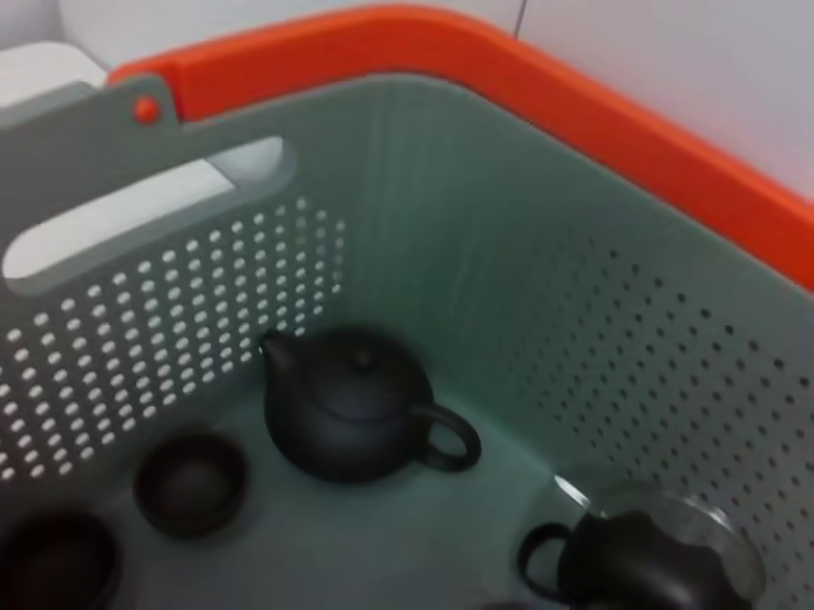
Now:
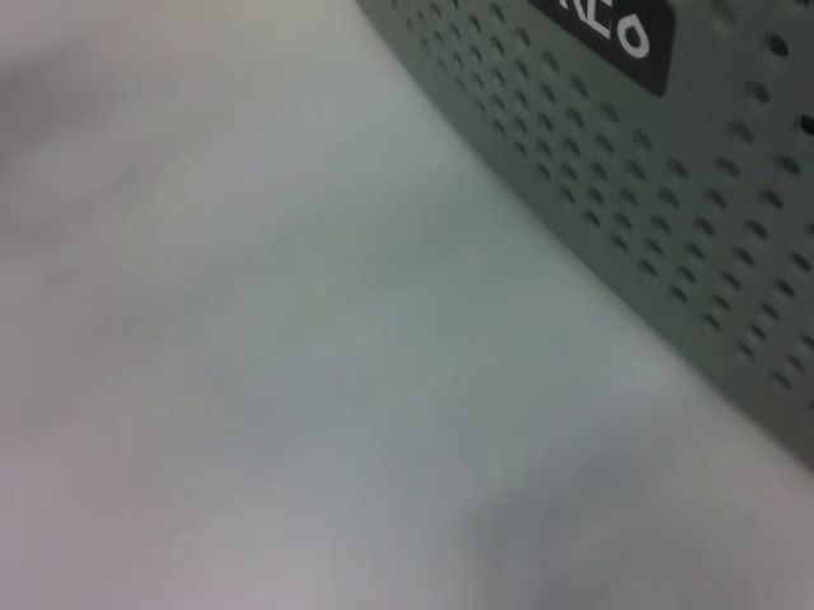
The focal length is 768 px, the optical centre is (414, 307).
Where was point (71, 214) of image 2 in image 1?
out of view
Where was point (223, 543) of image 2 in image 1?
out of view
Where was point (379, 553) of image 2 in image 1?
out of view
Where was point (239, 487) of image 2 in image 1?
out of view
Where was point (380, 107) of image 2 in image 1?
out of view
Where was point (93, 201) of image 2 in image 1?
out of view
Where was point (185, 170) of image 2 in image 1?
out of view
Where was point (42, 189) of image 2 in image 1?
out of view
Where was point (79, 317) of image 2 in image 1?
out of view
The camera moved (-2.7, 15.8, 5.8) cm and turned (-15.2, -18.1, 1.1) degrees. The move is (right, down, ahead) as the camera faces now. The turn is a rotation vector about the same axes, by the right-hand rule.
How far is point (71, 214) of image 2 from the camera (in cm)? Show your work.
In image 1: out of view, so can't triangulate
Depth by eye ≈ 28.5 cm
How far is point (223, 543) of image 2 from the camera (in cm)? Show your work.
In image 1: out of view, so can't triangulate
Depth by eye ≈ 22.4 cm
